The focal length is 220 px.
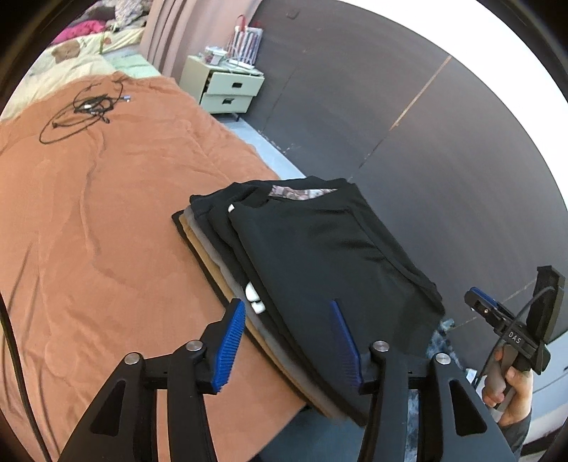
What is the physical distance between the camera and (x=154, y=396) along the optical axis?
0.189ft

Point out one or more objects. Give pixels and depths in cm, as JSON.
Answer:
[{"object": "orange blanket", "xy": [106, 213], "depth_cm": 23.5}, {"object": "folded black garment", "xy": [329, 248], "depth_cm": 26.9}]

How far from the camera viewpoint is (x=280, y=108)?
1.15 meters

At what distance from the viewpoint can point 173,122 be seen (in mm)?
405

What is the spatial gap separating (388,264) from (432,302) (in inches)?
4.20

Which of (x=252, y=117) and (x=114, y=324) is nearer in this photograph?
(x=114, y=324)

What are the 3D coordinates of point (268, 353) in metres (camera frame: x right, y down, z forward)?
(-0.020, 0.123, 0.223)

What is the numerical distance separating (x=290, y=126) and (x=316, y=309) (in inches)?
48.23

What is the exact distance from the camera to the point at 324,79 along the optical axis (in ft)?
2.96

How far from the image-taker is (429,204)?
2.868 feet

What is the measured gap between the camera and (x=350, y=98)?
0.88 meters

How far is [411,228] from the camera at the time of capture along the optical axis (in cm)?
98.3

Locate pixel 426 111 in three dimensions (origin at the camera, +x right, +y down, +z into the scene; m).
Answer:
(0.619, -0.587, 0.689)

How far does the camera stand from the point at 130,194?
0.885 ft

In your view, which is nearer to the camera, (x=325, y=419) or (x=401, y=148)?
(x=325, y=419)

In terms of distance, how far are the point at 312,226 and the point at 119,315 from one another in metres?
0.26

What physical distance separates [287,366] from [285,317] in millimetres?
64

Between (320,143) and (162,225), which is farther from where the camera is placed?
(320,143)
